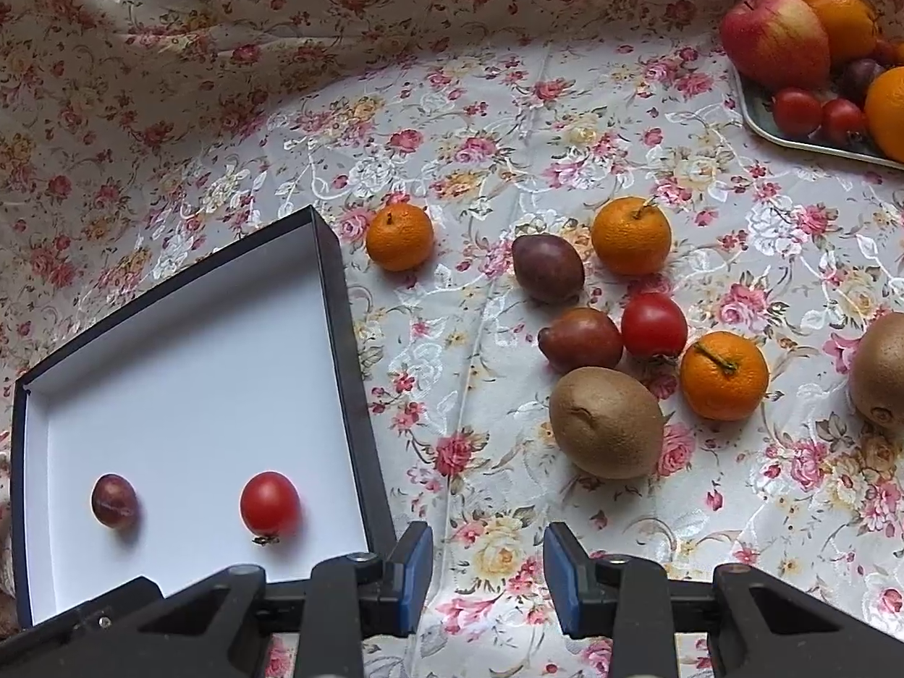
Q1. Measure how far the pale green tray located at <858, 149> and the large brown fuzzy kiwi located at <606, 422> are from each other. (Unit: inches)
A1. 11 in

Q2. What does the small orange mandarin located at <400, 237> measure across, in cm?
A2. 4 cm

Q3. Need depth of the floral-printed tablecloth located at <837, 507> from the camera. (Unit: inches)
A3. 9 in

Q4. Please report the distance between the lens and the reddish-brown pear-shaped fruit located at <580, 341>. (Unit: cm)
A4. 25 cm

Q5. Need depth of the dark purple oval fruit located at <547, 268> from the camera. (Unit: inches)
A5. 11 in

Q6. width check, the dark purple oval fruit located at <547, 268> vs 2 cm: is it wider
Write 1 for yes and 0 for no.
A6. 1

